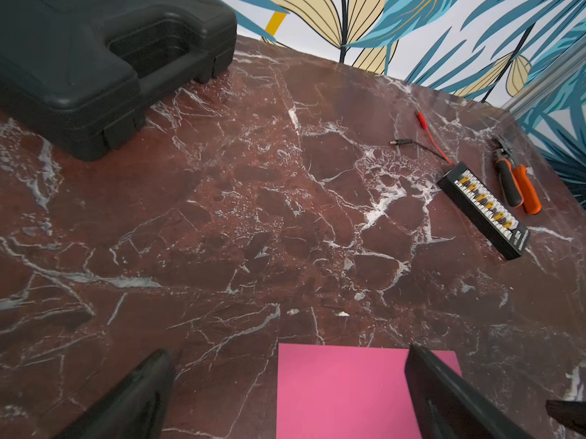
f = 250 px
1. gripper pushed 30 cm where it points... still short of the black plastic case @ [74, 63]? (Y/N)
N.
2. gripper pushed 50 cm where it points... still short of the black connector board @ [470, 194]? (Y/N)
N.
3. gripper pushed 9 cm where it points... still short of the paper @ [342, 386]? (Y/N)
N.
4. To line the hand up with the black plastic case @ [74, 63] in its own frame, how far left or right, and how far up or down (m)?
The alignment correction needed for the black plastic case @ [74, 63] in the gripper's own frame is 0.161 m left and 0.102 m up.
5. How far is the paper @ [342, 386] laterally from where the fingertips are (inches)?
1.7 in right, approximately.
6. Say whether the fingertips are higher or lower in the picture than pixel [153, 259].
In the picture, the fingertips appear lower than pixel [153, 259].
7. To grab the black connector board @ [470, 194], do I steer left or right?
Right.
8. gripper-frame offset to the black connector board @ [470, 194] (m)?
The gripper should go 0.272 m right, 0.049 m down and 0.283 m forward.
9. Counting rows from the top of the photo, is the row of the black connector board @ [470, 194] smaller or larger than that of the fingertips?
The row number is smaller for the black connector board @ [470, 194].
